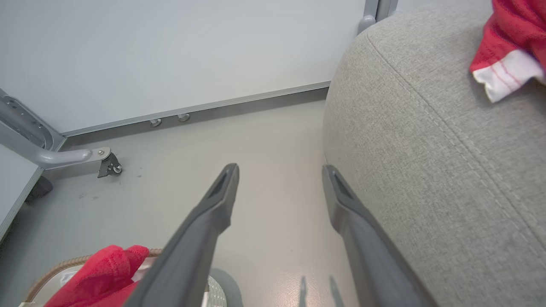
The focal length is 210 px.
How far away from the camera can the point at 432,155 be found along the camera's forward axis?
148 millimetres

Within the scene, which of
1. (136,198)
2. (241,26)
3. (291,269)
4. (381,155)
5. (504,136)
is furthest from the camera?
(136,198)

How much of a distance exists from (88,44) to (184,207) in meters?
0.44

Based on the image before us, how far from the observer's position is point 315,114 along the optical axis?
0.64 m

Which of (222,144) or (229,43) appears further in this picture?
(222,144)

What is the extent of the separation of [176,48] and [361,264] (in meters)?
0.57

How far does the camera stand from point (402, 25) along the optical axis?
0.724 feet

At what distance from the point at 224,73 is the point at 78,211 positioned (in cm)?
54.7

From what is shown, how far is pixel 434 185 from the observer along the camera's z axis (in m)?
0.14

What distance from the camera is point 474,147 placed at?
130 millimetres

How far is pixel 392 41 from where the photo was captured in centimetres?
21.3

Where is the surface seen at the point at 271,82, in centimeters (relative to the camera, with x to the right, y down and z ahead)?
(-0.4, -19.9, 58.7)

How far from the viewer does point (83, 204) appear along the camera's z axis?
1.839 feet

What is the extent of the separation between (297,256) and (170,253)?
1.289 feet

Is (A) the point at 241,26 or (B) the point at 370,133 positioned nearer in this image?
(B) the point at 370,133

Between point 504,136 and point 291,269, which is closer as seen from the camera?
point 504,136

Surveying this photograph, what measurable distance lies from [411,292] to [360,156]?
0.601ft

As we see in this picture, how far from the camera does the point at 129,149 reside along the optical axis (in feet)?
2.20

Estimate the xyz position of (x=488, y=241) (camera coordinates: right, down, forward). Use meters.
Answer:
(0.122, 0.050, 0.112)

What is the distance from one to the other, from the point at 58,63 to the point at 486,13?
30.92 inches

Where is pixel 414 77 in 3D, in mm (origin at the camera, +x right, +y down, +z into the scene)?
(123, -66, 178)

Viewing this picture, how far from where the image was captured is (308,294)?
365mm

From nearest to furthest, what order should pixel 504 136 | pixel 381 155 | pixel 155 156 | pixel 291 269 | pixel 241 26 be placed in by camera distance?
pixel 504 136 < pixel 381 155 < pixel 291 269 < pixel 241 26 < pixel 155 156
